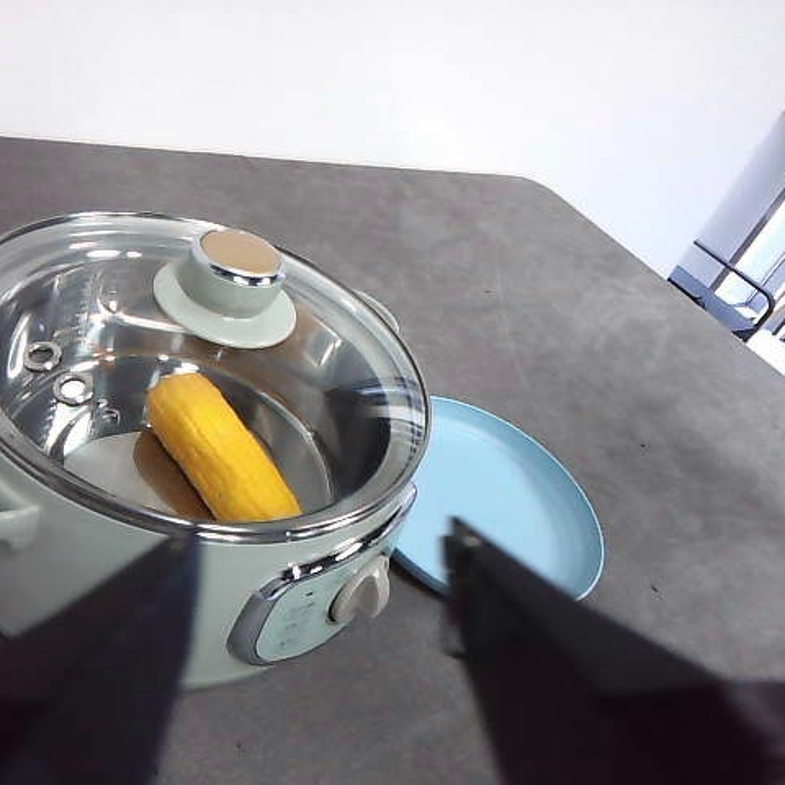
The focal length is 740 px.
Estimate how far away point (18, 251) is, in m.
0.38
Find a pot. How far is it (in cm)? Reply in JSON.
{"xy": [53, 483], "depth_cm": 28.4}
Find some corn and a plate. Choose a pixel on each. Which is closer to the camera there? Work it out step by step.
Corn: at (193, 421), depth ≈ 41.0 cm
Plate: at (484, 473), depth ≈ 58.2 cm
Comparison: 41.0 < 58.2
Closer: corn
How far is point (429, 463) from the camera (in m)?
0.57
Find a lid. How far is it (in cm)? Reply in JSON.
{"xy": [62, 327], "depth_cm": 40.2}
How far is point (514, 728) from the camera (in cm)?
10.5
